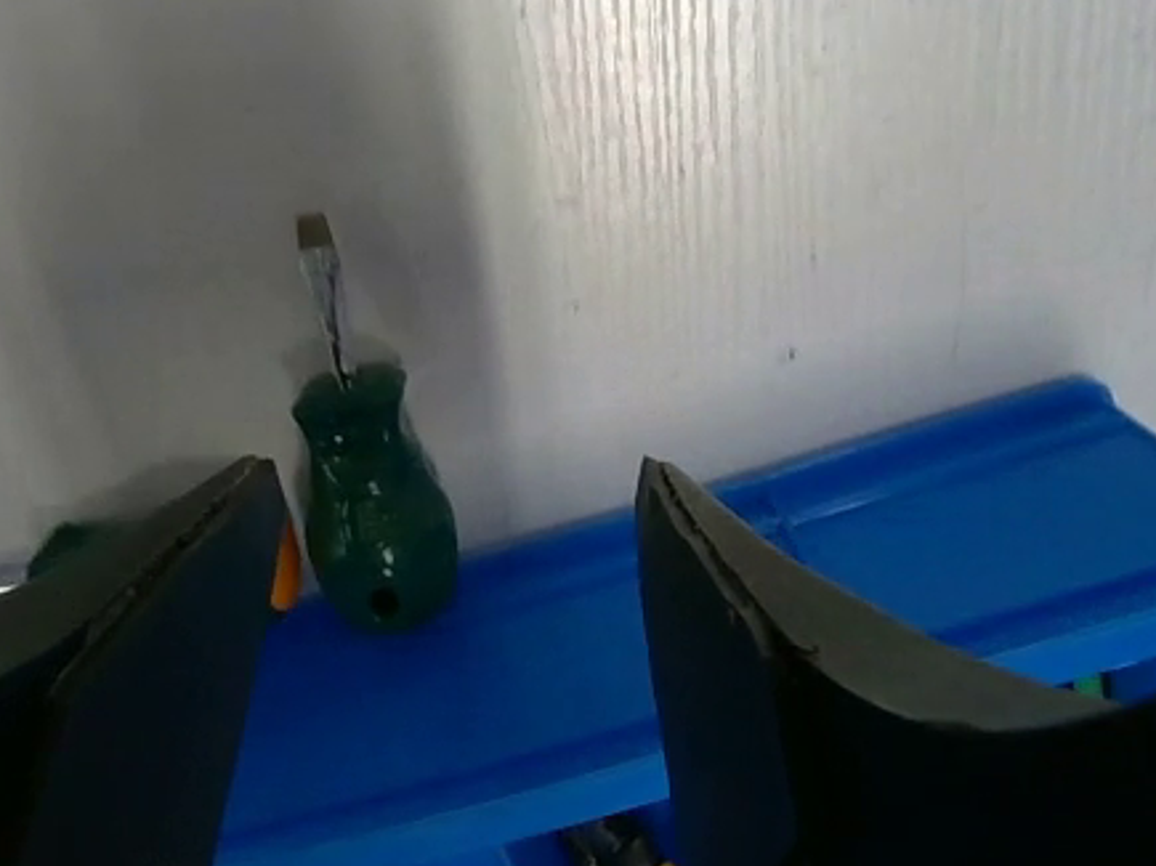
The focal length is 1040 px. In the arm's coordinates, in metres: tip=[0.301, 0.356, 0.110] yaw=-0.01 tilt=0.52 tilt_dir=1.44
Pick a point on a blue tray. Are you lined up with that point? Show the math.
Blue tray: pixel (1027, 527)
Going straight down, the gripper lands at: (446, 289)
Gap right in the picture ≈ 0.120 m
Gap up in the picture ≈ -0.040 m
Picture right, in the arm's axes = (cos(yaw), sin(yaw)) = (cos(-0.01), sin(-0.01)) = (1.000, -0.010)
Picture up, in the arm's axes = (-sin(yaw), cos(yaw)) = (0.010, 1.000)
Move = gap right × picture right + gap up × picture up = 0.120 × (1.000, -0.010) + (-0.040) × (0.010, 1.000) = (0.120, -0.041) m
Target = tip + move = (0.301, 0.356) + (0.120, -0.041) = (0.421, 0.315) m
Distance to move = √(0.120² + (-0.041)²) = 0.127 m
Lined up (within 0.02 m)? 0.127 ≥ 0.02, so no
